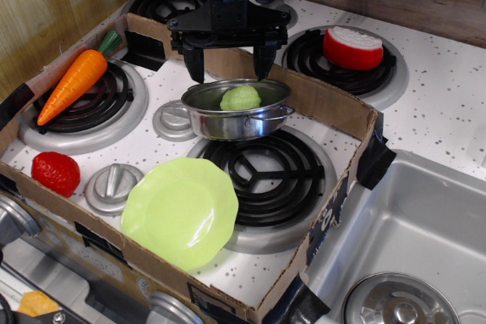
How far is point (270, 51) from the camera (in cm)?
43.8
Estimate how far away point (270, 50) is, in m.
0.437
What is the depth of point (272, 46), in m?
0.434
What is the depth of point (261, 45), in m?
0.434
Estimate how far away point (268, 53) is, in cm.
44.1
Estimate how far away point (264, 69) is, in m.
0.459
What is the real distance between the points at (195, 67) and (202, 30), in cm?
4.1
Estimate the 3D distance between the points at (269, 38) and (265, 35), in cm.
0.4
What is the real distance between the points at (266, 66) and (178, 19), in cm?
8.8
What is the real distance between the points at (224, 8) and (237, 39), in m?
0.043
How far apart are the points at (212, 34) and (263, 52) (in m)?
0.047
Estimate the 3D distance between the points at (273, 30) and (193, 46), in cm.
6.8
